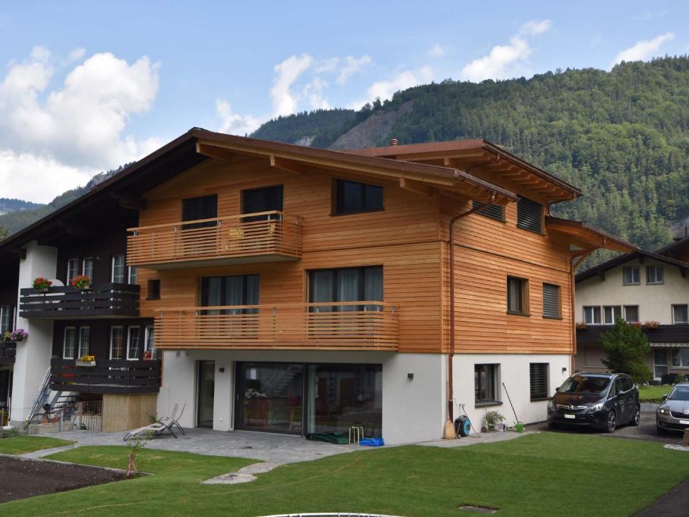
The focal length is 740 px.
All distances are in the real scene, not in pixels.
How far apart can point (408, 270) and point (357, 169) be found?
10.1ft

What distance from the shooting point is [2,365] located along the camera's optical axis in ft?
95.8

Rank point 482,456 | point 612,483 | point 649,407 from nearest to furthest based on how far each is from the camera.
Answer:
point 612,483, point 482,456, point 649,407

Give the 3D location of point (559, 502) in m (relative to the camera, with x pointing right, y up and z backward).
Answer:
(3.51, -3.99, -12.17)

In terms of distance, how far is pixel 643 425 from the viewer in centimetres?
2356

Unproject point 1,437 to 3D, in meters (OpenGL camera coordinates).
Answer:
(-11.00, -5.74, -23.86)

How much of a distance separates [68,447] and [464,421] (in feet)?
36.3

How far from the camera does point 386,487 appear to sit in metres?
13.6

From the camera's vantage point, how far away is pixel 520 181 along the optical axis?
23.8m

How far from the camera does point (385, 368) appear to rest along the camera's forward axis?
20.4m

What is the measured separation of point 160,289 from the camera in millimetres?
25729

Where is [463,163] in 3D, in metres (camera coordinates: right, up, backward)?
(3.35, 2.67, -21.01)

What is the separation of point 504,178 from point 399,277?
541 cm

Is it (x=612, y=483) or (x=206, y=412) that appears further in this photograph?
(x=206, y=412)

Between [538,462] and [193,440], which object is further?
[193,440]

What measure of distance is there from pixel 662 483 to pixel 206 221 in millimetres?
14855

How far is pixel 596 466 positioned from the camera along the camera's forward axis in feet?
50.4

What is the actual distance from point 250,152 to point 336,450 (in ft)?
30.2

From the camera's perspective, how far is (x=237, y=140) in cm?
2274

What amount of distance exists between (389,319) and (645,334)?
2707cm

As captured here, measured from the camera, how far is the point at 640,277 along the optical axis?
43786mm

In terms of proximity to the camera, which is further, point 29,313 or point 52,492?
point 29,313

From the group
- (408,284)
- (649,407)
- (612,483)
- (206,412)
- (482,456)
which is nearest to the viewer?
(612,483)
